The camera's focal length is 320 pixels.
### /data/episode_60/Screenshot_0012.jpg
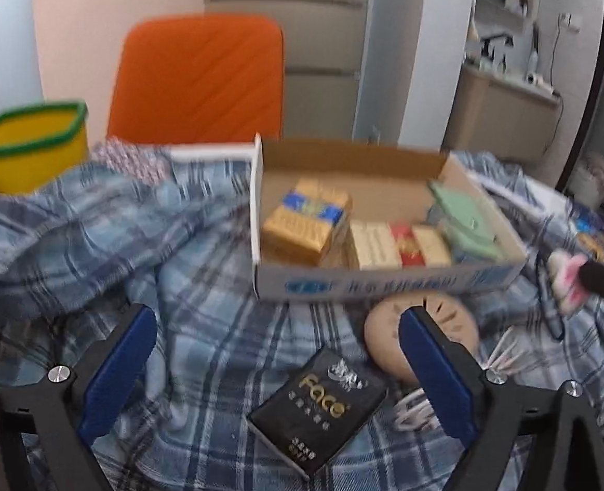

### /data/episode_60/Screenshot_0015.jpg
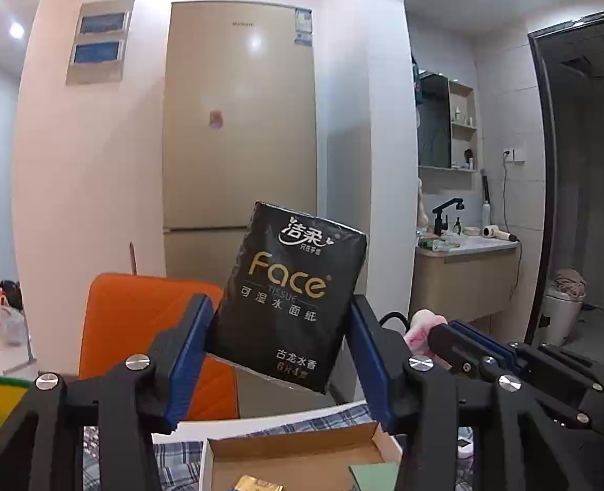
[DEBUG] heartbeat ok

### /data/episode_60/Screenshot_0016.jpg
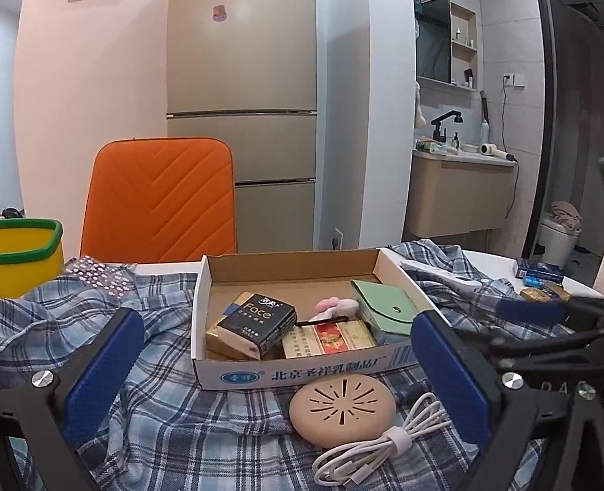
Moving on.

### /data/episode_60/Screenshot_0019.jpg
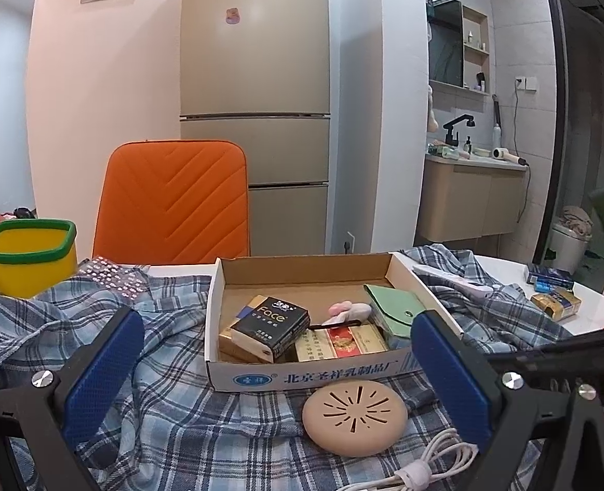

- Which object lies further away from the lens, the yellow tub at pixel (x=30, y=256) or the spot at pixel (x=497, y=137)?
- The spot at pixel (x=497, y=137)
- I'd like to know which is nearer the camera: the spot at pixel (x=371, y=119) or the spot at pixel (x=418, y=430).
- The spot at pixel (x=418, y=430)
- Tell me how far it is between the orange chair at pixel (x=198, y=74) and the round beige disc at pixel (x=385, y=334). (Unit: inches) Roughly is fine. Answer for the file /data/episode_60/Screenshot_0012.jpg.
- About 22 inches
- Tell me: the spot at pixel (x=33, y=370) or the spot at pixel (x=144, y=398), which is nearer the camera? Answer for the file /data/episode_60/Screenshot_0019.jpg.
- The spot at pixel (x=33, y=370)
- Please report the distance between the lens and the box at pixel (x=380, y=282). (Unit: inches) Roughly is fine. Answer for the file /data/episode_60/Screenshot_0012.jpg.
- About 9 inches
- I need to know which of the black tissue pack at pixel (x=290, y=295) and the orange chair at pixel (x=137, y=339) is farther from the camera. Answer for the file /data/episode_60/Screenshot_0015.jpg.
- The orange chair
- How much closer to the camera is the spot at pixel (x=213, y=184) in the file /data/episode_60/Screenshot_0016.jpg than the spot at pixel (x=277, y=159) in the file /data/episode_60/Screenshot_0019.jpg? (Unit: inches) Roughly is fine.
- 19 inches
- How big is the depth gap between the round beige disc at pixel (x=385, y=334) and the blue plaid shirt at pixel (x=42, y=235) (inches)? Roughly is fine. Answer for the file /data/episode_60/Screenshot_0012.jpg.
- About 2 inches
